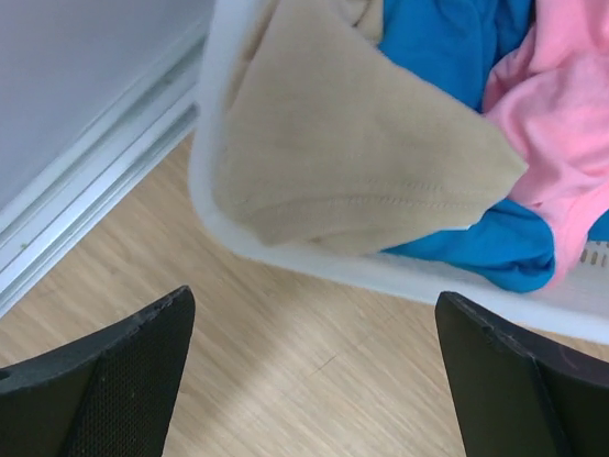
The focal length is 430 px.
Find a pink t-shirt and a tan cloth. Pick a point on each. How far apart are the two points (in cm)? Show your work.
Pink t-shirt: pixel (583, 100), depth ≈ 21.8 cm
Tan cloth: pixel (351, 156), depth ≈ 16.9 cm
Gap in the image plane ≈ 12.7 cm
Depth gap = 21.8 - 16.9 = 4.9 cm
Total distance = √(gap in the image plane² + depth gap²) = √(12.7² + 4.9²) = 13.6 cm
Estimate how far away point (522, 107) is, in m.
0.230
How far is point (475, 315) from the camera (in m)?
0.119
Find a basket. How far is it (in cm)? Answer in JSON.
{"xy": [575, 309], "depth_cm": 22.5}
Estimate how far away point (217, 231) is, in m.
0.188
